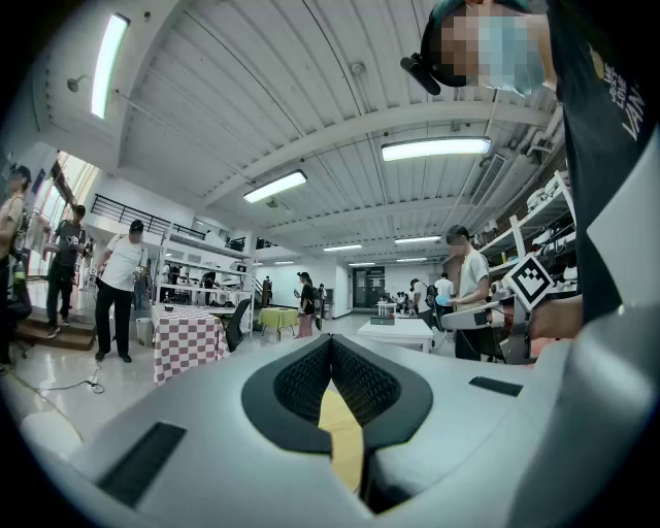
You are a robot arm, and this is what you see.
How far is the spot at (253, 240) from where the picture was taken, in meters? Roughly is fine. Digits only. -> 4.19
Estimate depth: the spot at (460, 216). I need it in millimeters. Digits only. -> 3210
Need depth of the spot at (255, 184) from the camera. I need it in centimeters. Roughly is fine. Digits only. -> 255
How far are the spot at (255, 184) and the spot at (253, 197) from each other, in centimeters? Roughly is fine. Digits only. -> 43
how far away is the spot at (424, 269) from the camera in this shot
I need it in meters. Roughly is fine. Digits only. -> 5.16
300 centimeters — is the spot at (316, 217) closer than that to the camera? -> No.
